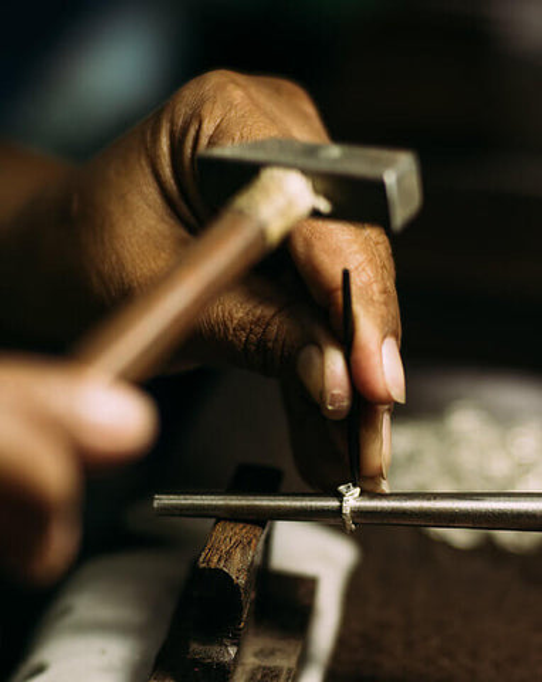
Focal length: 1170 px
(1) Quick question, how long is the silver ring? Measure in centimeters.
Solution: 2.0cm
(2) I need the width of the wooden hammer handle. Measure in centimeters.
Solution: 1.6cm
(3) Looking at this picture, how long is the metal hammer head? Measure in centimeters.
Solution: 7.7cm
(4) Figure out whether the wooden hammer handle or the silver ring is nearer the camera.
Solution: the wooden hammer handle
